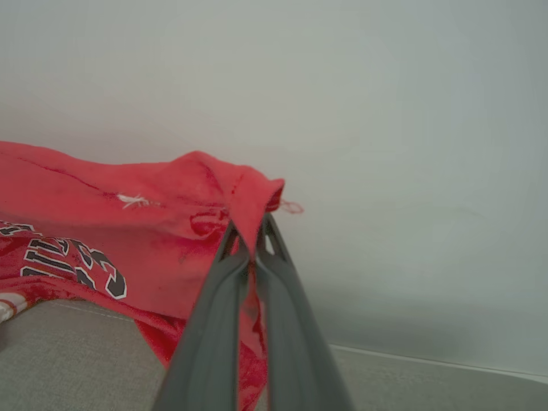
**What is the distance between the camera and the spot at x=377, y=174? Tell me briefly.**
Looks like 268 millimetres.

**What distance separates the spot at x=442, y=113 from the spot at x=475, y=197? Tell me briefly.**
Just about 98 millimetres.

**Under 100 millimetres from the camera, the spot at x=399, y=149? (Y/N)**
N.

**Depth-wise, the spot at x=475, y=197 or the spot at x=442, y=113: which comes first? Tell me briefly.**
Going with the spot at x=442, y=113.

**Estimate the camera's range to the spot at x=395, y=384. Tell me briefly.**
250 millimetres from the camera.

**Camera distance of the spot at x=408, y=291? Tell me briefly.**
The depth is 377 millimetres.

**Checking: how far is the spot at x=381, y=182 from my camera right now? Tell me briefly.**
Its depth is about 273 millimetres.

